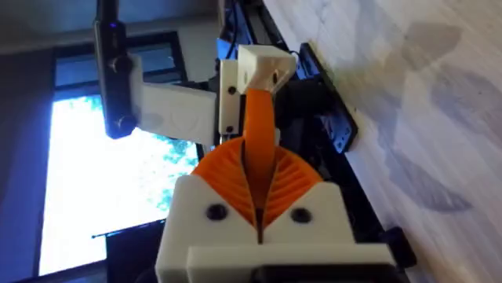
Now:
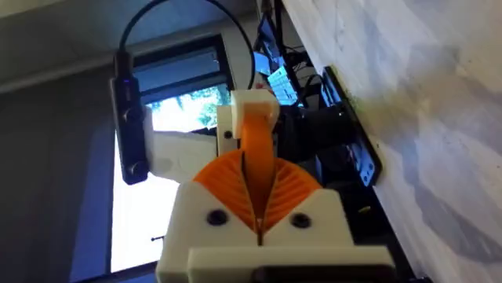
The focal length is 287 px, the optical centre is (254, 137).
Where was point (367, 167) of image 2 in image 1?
[343, 132]
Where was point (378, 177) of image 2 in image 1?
[352, 142]
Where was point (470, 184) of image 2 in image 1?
[449, 118]
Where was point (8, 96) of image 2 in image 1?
out of view
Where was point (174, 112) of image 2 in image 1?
hidden
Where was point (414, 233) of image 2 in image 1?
[386, 187]
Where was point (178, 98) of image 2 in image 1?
hidden
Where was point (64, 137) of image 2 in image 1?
out of view
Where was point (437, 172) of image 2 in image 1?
[416, 117]
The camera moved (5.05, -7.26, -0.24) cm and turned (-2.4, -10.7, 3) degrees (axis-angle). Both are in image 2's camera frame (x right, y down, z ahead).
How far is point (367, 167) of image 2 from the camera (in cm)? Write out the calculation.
In image 1: (343, 132)
Lens distortion: small
With the camera's turn undone = (343, 132) rotated by (2.4, 10.7, -3) degrees = (406, 113)
Shift in y = 113 - 167 = -54 px
Pixels from centre = 113 - 137 = -24 px
Depth = (focal length * move down - pixels from centre * move ahead) / shift = (287 * (-7.26) - (-24) * (-0.24)) / (-54) = (-2083.62 - 5.76) / (-54) = -2089.38 / (-54) = 38.7 cm
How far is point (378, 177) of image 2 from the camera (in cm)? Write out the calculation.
In image 1: (352, 142)
Lens distortion: small
With the camera's turn undone = (352, 142) rotated by (2.4, 10.7, -3) degrees = (417, 123)
Shift in y = 123 - 177 = -54 px
Pixels from centre = 123 - 137 = -14 px
Depth = (focal length * move down - pixels from centre * move ahead) / shift = (287 * (-7.26) - (-14) * (-0.24)) / (-54) = (-2083.62 - 3.36) / (-54) = -2086.98 / (-54) = 38.6 cm
